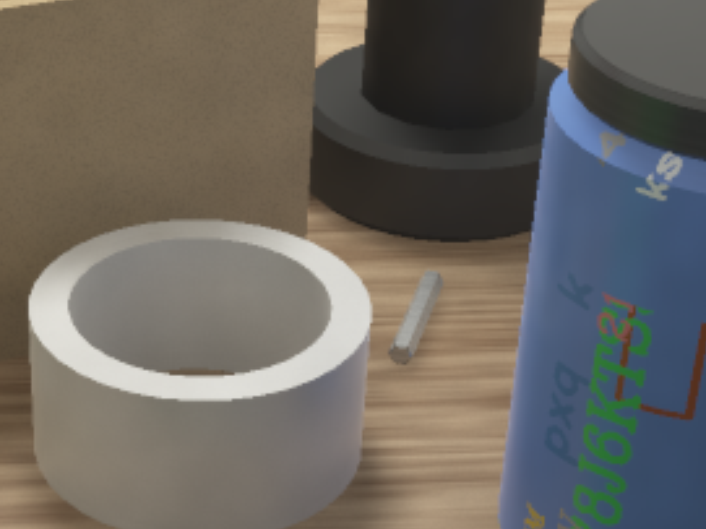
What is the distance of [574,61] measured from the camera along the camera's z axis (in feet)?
1.51

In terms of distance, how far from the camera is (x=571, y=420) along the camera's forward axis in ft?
1.58

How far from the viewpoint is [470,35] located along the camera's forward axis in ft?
2.17

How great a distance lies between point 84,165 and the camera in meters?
0.58

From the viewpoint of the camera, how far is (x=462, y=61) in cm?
66.6

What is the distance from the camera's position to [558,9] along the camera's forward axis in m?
0.87
